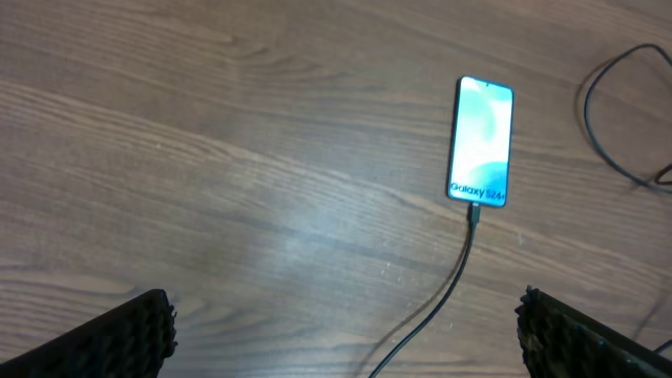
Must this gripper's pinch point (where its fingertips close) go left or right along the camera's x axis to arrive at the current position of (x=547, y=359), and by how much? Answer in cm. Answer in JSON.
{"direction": "right", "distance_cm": 5.3}

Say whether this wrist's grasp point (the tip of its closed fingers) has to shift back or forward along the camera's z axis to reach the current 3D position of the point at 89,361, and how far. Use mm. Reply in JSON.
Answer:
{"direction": "back", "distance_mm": 31}

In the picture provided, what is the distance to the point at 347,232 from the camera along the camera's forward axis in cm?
37.3

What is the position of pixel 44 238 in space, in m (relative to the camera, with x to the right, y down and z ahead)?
(-0.274, 0.046, 0.316)

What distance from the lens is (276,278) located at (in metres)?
0.351

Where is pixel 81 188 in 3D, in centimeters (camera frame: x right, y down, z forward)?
(-24.9, -0.2, 32.9)

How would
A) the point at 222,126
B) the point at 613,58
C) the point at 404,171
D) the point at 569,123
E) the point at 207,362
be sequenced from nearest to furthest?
1. the point at 207,362
2. the point at 222,126
3. the point at 404,171
4. the point at 569,123
5. the point at 613,58

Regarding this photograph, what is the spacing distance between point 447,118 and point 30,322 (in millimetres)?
475

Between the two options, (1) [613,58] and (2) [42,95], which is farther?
(1) [613,58]

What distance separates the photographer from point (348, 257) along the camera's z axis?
0.368 metres

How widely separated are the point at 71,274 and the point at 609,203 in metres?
0.625

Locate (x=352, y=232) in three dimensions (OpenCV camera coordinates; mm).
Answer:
(17, 46, 374)

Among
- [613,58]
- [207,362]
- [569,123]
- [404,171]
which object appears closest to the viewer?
[207,362]

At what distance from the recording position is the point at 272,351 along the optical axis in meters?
0.338

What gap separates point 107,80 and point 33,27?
0.290 feet

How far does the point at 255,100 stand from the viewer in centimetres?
37.7

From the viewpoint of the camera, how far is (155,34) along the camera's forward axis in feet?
1.205

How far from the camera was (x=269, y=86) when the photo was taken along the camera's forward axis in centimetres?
38.3

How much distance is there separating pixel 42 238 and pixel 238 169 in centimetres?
19.0

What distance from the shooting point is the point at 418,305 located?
37.5 centimetres

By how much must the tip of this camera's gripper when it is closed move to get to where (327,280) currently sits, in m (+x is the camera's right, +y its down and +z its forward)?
(-0.010, 0.062, 0.265)

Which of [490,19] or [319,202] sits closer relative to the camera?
[319,202]

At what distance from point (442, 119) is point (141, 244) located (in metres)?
0.361

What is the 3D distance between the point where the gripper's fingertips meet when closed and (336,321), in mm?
280

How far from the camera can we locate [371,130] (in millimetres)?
397

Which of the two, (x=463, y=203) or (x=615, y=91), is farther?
(x=615, y=91)

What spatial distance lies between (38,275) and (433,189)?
405mm
